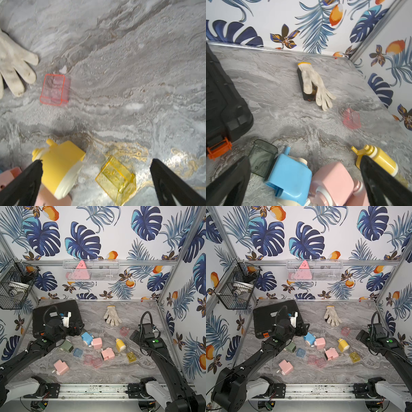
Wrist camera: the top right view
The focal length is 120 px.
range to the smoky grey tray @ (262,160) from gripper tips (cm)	20.2
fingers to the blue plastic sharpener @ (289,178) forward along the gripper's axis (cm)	6.2
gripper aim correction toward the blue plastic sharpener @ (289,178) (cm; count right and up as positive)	-2.9, -12.9
